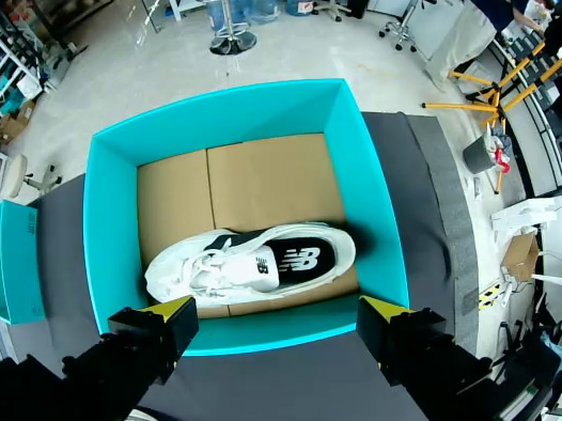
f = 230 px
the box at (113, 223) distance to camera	27 cm
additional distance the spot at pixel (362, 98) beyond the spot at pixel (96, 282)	113 cm
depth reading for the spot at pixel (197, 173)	36 cm
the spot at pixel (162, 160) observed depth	36 cm
